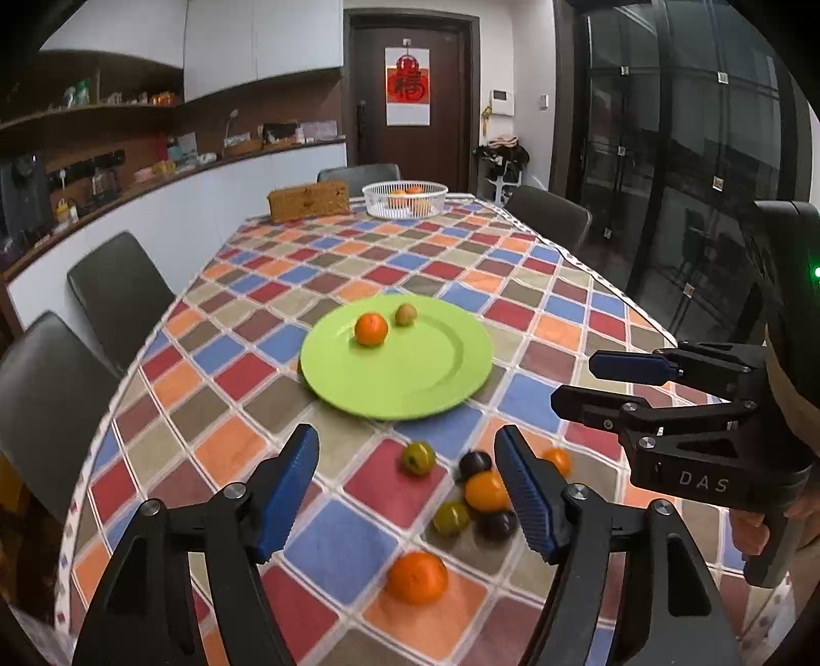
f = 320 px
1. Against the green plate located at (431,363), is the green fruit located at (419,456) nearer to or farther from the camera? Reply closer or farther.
Closer
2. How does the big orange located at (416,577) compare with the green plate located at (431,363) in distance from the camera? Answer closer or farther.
Closer
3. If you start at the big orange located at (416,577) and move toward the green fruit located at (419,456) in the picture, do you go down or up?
Up
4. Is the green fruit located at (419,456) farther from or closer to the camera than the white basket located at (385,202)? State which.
Closer
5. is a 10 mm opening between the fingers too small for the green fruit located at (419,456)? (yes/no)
Yes
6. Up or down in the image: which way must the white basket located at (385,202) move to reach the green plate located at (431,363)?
Down
